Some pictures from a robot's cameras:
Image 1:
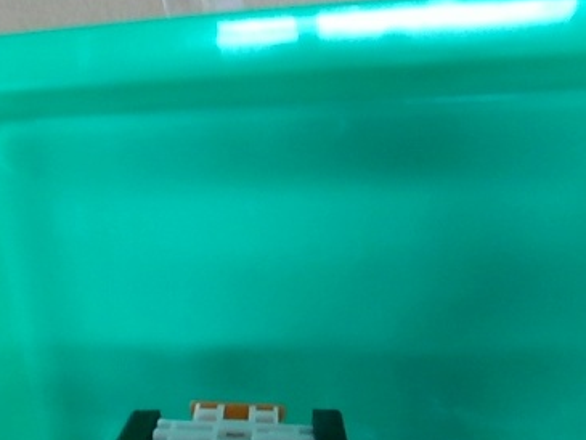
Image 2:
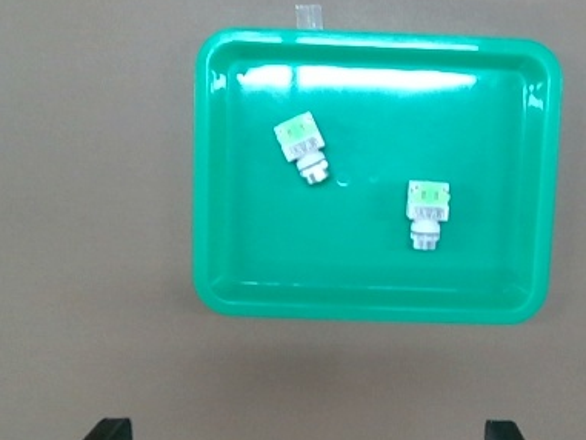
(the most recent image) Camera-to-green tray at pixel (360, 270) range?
0.58m
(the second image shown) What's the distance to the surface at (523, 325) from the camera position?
0.57m
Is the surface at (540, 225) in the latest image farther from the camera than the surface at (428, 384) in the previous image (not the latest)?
yes
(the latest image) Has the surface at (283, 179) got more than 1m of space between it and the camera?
no
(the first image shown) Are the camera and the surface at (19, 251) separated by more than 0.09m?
yes
